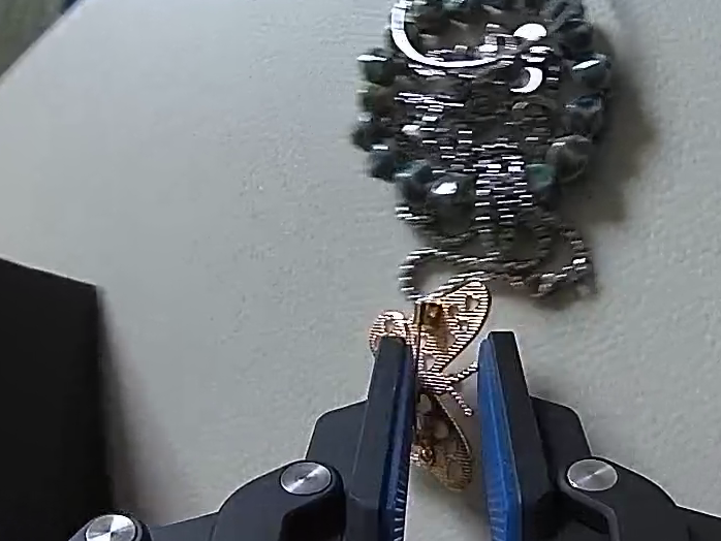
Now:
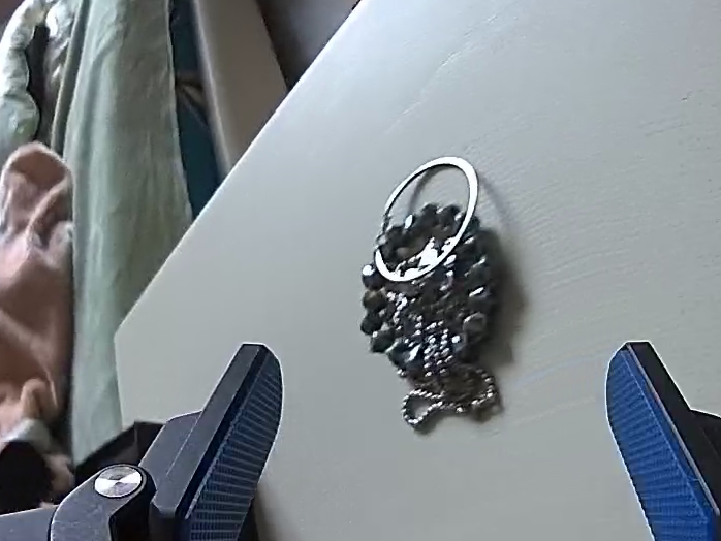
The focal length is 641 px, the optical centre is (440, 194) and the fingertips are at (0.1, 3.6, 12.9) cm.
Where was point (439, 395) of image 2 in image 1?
[484, 259]
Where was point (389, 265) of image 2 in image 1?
[419, 49]
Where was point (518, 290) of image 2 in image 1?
[641, 116]
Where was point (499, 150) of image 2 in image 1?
out of view
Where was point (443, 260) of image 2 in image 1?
[522, 51]
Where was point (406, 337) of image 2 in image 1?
[438, 159]
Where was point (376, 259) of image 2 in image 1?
[395, 39]
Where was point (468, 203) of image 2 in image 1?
out of view
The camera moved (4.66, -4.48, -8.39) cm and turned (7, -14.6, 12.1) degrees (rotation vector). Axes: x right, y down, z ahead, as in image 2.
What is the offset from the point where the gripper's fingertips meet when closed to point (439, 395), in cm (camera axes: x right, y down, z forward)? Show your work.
In image 1: (484, 259)
Lens distortion: small
Without the rotation = (484, 259) rotated by (-7, 14.6, -12.1) degrees = (679, 316)
Disparity in x = 679 - 439 = 240 px
Pixels from centre = 679 - 440 = 239 px
Depth = (focal length × move right - pixels from centre × move ahead) / disparity = (641 × 4.66 - 239 × (-8.39)) / 240 = (2987.06 - (-2005.21)) / 240 = 4992.27 / 240 = 20.8 cm
Right of the camera ≈ 0.0 cm
Down from the camera ≈ 6.8 cm
From the fingertips = (right, down, depth) - fingertips = (0.0, 6.8, 20.8) - (0.1, 3.6, 12.9) = (-0.1, 3.2, 7.9) cm
Between the fingers? no
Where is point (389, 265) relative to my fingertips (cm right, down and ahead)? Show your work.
In image 1: (419, 49)
Lens distortion: small
Without the rotation = (419, 49) rotated by (-7, 14.6, -12.1) degrees = (560, 118)
Disparity in x = 560 - 389 = 171 px
Pixels from centre = 560 - 440 = 120 px
Depth = (focal length × move right - pixels from centre × move ahead) / disparity = (641 × 4.66 - 120 × (-8.39)) / 171 = (2987.06 - (-1006.8)) / 171 = 3993.86 / 171 = 23.4 cm
Right of the camera = (x - centre x) × depth / focal length = (389 - 440) × 23.4 / 641 = -1.9 cm
Down from the camera = (y - centre y) × depth / focal length = (265 - 194) × 23.4 / 641 = 2.6 cm
From the fingertips = (right, down, depth) - fingertips = (-1.9, 2.6, 23.4) - (0.1, 3.6, 12.9) = (-2.0, -1.0, 10.5) cm
Between the fingers? no
